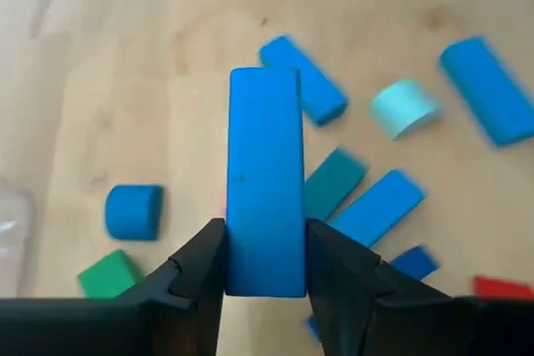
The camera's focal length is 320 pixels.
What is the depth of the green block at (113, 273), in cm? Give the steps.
Real span ≈ 3.0 cm
Edge pixels: (85, 293), (131, 262)
Apparent span = √((131 - 85)² + (293 - 262)²) = 55 px
Depth = focal length × real span / apparent span = 320 × 3.0 / 55 = 17.5 cm
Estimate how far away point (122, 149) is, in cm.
24.4
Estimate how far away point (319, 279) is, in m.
0.087
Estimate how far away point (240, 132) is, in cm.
10.5
